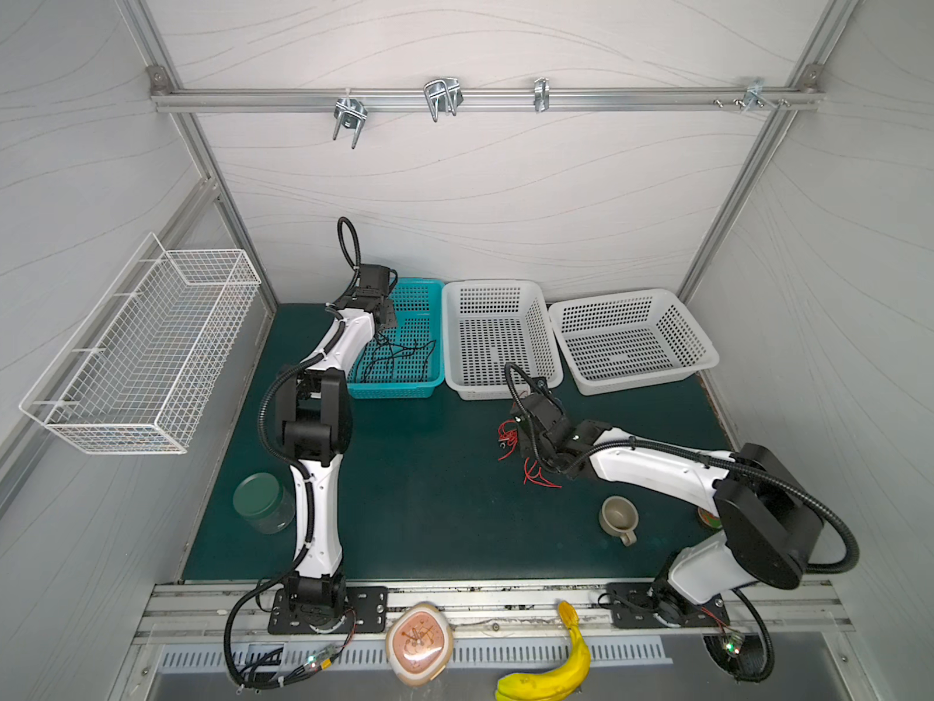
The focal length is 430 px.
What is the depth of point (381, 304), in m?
0.79
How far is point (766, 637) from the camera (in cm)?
71.9
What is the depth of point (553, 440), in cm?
68.1
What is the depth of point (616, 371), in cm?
101.4
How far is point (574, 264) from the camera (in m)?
1.19
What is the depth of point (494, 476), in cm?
92.2
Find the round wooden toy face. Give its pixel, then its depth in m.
(421, 630), 0.708 m
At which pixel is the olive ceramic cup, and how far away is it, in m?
(619, 516), 0.855 m
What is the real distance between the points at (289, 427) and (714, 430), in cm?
93.1
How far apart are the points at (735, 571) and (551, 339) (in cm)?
60.0
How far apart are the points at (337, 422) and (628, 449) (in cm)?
40.0
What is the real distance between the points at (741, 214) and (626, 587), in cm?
87.2
